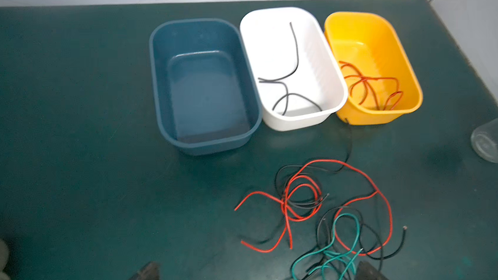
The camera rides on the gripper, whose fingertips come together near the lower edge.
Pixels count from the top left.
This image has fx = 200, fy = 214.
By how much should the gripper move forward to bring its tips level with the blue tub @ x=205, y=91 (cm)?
About 35.4 centimetres along the axis.
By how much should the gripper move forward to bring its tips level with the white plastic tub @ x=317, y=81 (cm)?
About 39.7 centimetres along the axis.
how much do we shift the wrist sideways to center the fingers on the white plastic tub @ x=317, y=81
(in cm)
Looks like 14.0 centimetres to the right.
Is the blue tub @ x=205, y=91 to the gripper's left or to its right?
Confirmed: left.
